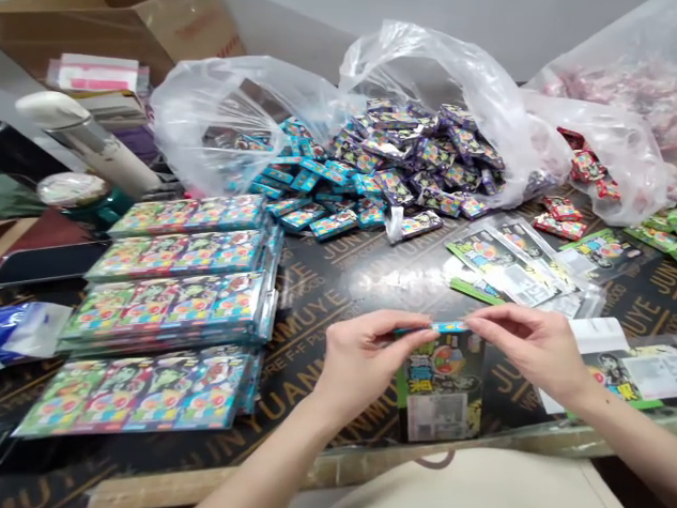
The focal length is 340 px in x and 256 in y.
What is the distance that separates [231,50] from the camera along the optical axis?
89.5 centimetres

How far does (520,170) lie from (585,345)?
1.210 ft

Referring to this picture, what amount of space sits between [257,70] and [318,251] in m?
0.36

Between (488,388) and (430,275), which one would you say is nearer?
(488,388)

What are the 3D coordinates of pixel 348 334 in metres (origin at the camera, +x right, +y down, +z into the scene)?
(0.011, 0.083, 0.279)

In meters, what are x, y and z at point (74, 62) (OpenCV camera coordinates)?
(-0.455, -0.457, 0.698)

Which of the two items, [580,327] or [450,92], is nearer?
[580,327]

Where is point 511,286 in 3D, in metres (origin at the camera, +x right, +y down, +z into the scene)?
(0.259, 0.068, 0.471)

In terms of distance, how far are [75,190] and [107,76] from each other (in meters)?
0.32

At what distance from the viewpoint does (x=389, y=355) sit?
284mm

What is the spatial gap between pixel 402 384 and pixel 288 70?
626 millimetres

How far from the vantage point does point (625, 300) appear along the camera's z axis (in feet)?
1.41

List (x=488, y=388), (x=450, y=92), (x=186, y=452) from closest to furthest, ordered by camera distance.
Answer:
(x=488, y=388)
(x=186, y=452)
(x=450, y=92)

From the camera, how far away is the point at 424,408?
353 millimetres

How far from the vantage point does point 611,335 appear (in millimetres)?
400

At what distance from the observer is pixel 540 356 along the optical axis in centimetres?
25.0

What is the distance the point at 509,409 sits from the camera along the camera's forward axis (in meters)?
0.39

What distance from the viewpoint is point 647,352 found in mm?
379

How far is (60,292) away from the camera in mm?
654

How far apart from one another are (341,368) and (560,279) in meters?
0.39

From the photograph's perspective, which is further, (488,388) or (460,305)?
(460,305)

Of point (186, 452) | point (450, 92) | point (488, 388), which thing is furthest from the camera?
point (450, 92)

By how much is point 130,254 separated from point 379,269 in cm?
32.6
